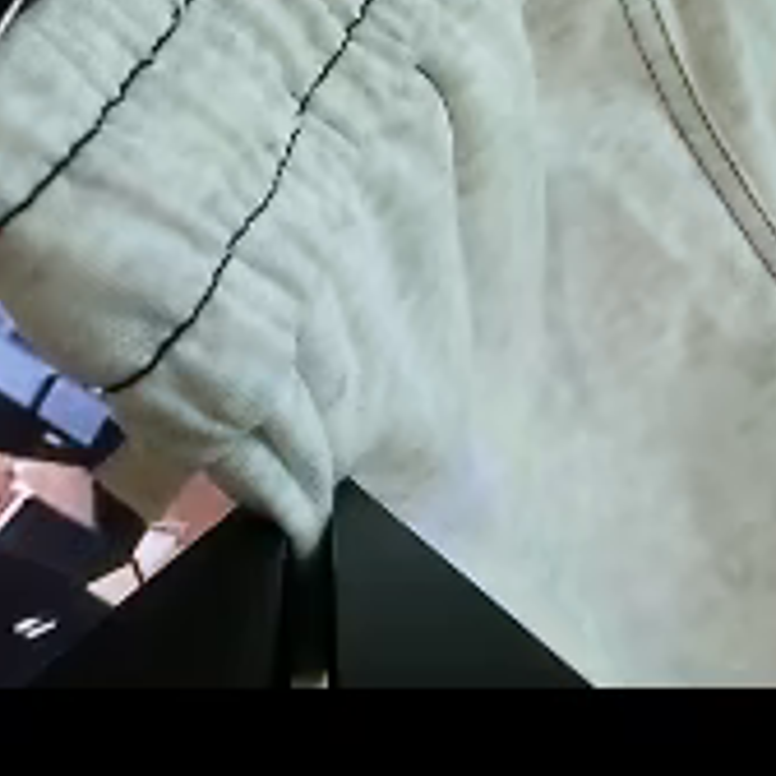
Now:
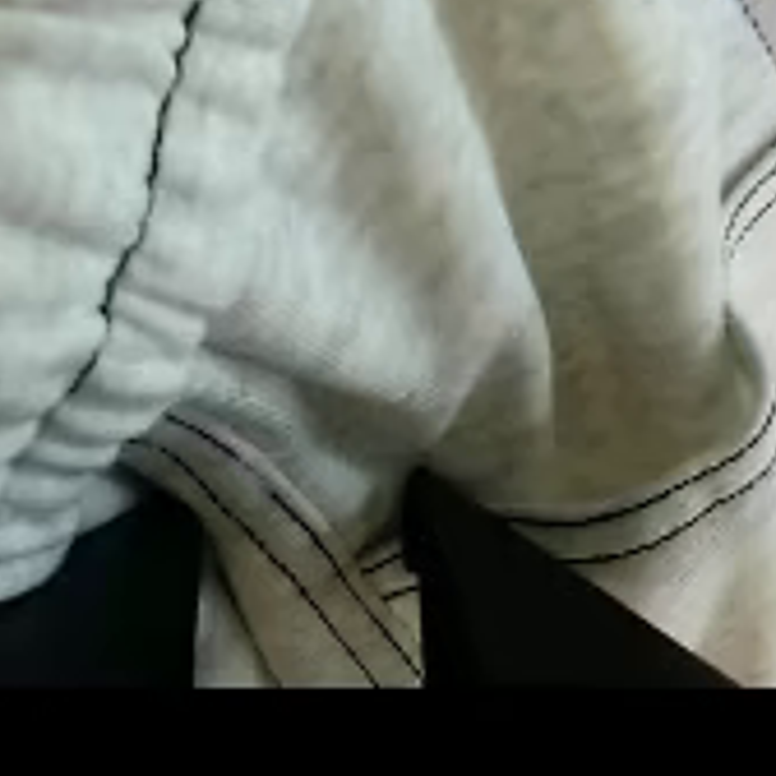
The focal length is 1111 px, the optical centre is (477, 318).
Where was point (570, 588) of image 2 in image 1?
on the gripper
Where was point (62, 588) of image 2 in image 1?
on the gripper
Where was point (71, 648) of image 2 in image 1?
on the gripper
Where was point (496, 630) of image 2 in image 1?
on the gripper
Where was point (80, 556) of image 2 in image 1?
on the gripper
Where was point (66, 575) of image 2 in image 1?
on the gripper
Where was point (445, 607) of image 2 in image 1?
on the gripper
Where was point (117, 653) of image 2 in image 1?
on the gripper
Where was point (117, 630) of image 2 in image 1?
on the gripper
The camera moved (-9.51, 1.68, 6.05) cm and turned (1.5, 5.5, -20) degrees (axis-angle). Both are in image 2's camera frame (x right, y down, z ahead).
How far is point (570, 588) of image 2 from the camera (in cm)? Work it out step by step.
In image 1: it moves with the camera, so can't triangulate
Estimated depth: about 12.1 cm
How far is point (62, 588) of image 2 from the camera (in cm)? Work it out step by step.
In image 1: it moves with the camera, so can't triangulate
Estimated depth: about 11.7 cm
